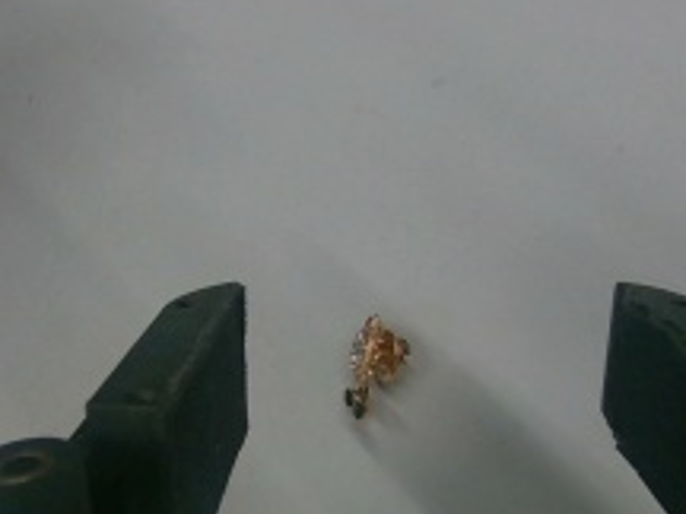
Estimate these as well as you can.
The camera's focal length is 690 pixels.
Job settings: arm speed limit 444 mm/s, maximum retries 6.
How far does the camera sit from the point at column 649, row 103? The camera is 0.151 metres from the point at column 649, row 103.
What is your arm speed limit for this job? The arm speed limit is 444 mm/s.
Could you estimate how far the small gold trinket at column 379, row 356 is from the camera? 0.138 metres, roughly.
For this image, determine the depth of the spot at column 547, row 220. It's about 0.146 metres away.
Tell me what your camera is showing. A small, shiny gold-coloured object with dark bits at one end lies on a plain pale surface between two dark gripper fingers.
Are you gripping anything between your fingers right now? No, your fingers are open and nothing is held between them.
